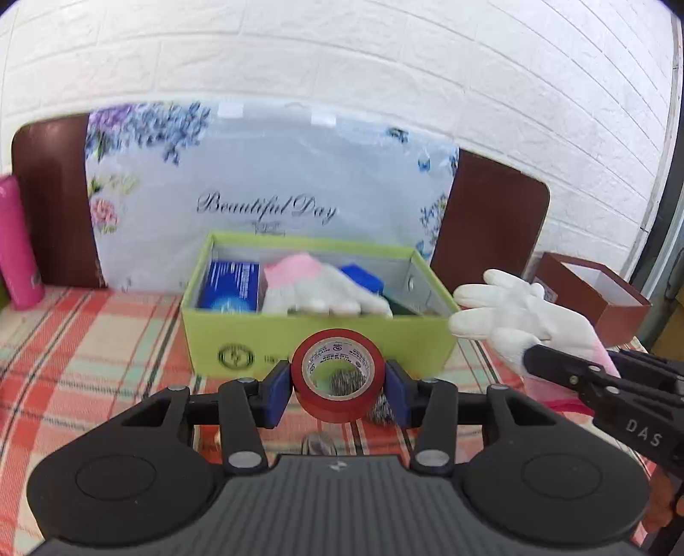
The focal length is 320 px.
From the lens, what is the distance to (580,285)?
1.406 feet

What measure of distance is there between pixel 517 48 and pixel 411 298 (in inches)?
16.80

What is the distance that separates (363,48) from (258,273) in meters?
0.30

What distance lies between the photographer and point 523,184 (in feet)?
1.38

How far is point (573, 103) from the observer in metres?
0.37

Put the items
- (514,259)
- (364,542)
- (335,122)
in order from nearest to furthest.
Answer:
(364,542) → (335,122) → (514,259)

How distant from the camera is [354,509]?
4.4 centimetres

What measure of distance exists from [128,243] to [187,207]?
102 mm

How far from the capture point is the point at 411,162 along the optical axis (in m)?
0.38

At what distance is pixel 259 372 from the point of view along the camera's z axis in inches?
11.94

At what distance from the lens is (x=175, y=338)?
331 mm

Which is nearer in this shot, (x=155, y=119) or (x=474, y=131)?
(x=155, y=119)

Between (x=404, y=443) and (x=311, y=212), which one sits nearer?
(x=404, y=443)

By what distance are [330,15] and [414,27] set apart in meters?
0.11

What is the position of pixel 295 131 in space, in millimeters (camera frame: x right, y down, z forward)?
(-48, -180, 330)

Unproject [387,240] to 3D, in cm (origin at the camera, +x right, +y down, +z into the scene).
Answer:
(6.8, -6.6, 42.7)

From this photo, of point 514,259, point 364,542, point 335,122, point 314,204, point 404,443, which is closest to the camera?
point 364,542

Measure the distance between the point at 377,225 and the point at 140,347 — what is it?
332 millimetres

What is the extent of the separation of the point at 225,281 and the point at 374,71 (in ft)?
1.01

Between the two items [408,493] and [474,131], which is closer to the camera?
[408,493]

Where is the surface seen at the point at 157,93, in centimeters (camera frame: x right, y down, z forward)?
(-21.7, -23.7, 28.4)

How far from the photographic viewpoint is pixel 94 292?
363 millimetres

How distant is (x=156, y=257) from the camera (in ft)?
1.23
